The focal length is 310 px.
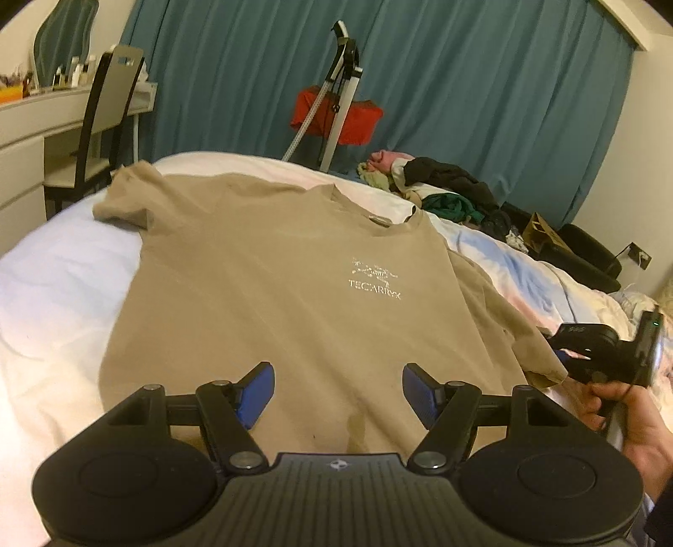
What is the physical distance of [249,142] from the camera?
165.9cm

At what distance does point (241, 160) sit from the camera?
59.0 cm

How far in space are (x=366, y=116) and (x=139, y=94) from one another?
121.1cm

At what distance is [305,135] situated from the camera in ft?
4.576

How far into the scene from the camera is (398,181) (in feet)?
4.820

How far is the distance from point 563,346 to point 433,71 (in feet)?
5.578

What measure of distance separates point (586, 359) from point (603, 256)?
1.699 m

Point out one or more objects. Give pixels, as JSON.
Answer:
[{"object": "bed", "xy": [50, 295]}, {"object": "tan T-shirt", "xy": [269, 295]}]

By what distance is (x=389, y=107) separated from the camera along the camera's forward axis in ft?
5.125

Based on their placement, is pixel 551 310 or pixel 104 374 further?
pixel 551 310

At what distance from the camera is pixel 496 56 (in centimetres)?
128.0

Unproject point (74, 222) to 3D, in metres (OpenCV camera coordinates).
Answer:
(-0.314, -0.080, 0.273)

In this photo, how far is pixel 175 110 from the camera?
148.8 centimetres

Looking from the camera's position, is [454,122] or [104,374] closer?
[104,374]

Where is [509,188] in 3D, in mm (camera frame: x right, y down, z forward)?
(1081, -628, 1689)

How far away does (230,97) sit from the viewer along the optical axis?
1.505 meters

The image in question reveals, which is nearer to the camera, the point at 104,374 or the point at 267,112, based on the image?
the point at 104,374

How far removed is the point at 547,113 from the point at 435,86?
30.06 inches
